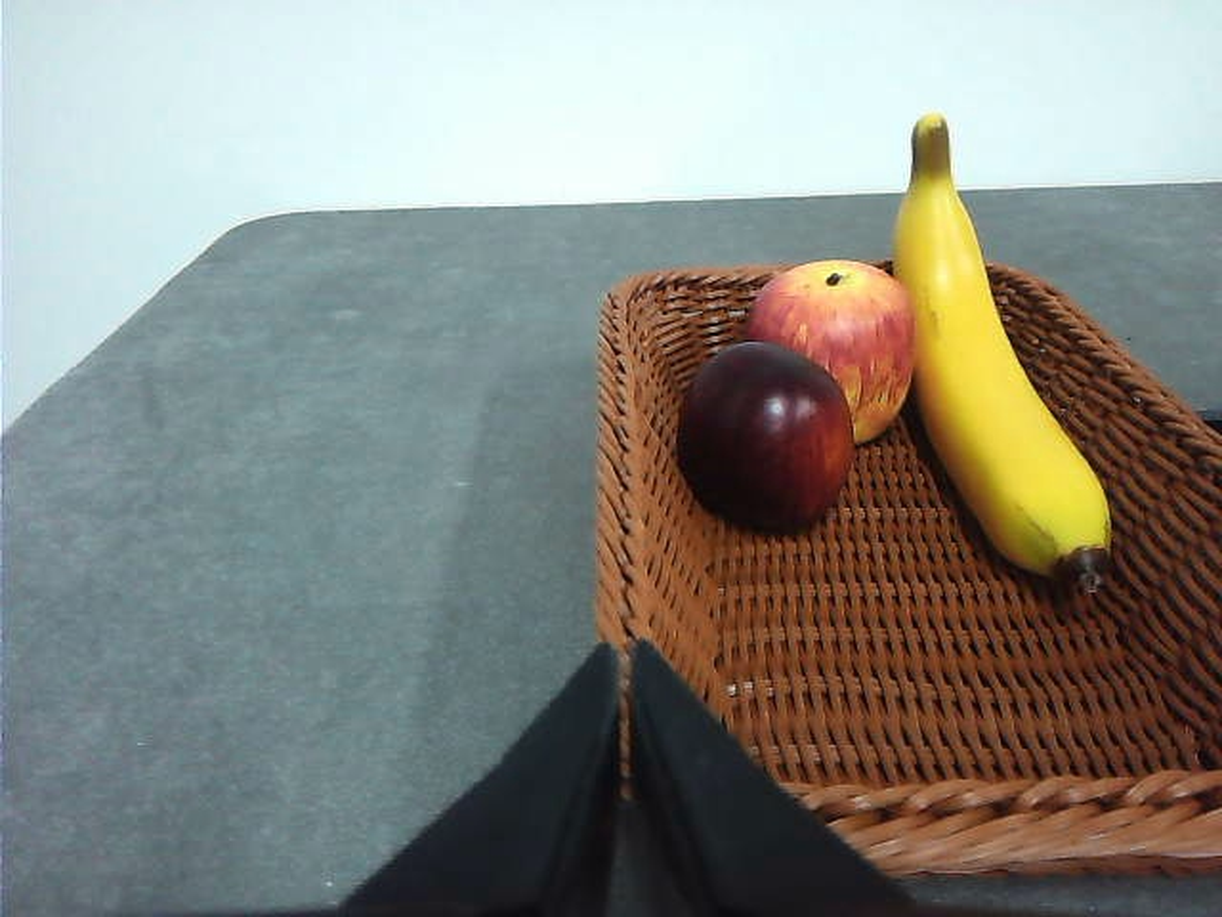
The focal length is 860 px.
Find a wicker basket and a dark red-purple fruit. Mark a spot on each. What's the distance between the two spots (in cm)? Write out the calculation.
Wicker basket: pixel (974, 717), depth ~ 25.0 cm
Dark red-purple fruit: pixel (766, 421), depth ~ 29.3 cm
Gap across the image ~ 10.2 cm
Depth gap = 29.3 - 25.0 = 4.3 cm
Total distance = sqrt(gap across the image**2 + depth gap**2) = sqrt(10.2**2 + 4.3**2) = 11.1 cm
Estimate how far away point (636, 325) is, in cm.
37.2
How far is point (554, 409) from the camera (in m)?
0.421
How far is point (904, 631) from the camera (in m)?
0.279
